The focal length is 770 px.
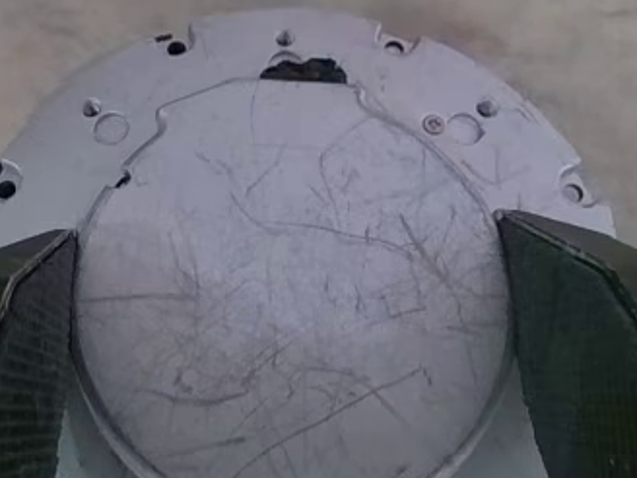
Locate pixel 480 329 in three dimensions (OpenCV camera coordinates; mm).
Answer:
(20, 11, 103)

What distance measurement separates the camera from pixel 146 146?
0.108 metres

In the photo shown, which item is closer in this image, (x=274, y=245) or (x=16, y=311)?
(x=16, y=311)

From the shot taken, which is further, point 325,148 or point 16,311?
point 325,148

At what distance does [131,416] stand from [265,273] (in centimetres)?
2.5

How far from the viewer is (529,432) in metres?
0.101

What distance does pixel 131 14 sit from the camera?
171 mm

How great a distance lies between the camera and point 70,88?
114 millimetres

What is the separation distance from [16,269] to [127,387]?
23mm

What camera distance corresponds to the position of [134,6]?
0.171m

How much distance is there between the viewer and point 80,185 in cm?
10.6

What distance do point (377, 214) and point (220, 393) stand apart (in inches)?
1.25

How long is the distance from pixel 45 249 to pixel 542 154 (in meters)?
0.072

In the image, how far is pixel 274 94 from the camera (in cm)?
11.2

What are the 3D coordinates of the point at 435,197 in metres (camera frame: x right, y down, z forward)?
(0.016, -0.006, 0.108)

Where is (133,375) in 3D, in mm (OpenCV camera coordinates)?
(-24, 17, 96)

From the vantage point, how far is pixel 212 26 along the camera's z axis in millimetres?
119

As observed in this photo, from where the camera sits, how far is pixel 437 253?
0.346ft

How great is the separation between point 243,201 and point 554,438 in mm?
47
